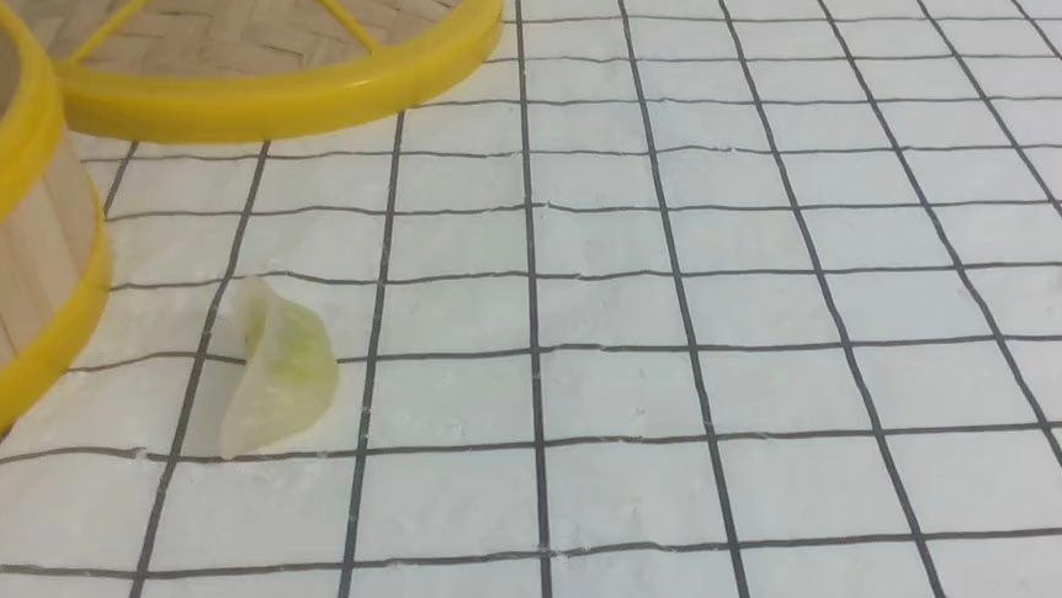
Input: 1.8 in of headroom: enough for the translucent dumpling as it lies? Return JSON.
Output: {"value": true}
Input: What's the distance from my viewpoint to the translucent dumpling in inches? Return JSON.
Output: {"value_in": 11.9}
